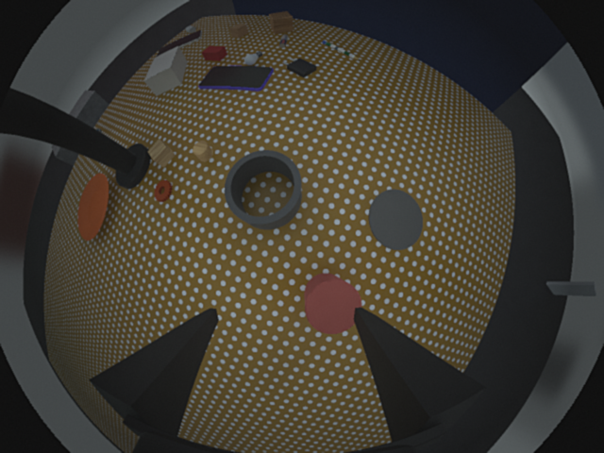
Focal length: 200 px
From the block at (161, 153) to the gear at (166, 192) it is 7 centimeters.
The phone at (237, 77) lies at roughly 30 centimeters from the camera.
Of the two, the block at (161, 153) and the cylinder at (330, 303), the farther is the block.
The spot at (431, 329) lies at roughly 24 centimeters from the camera.
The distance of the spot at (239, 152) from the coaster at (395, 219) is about 25 centimeters.
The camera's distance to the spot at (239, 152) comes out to 28 centimeters.
